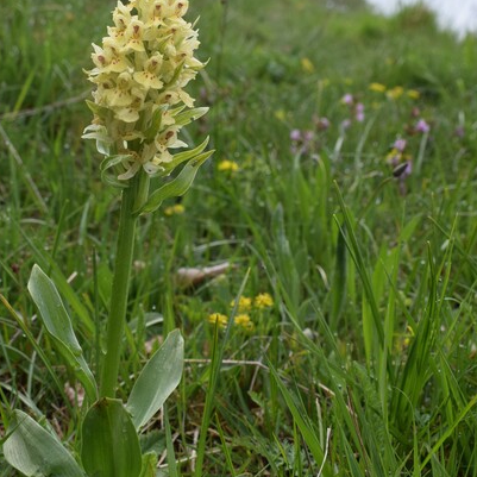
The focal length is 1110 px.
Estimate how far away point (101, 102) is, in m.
0.383
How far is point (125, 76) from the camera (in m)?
0.374
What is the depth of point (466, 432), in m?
0.423
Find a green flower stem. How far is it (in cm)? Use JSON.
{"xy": [123, 282], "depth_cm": 39.3}
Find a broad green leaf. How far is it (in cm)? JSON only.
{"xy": [106, 470], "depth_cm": 36.4}
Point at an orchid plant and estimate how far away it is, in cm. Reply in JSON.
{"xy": [117, 420], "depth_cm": 35.8}
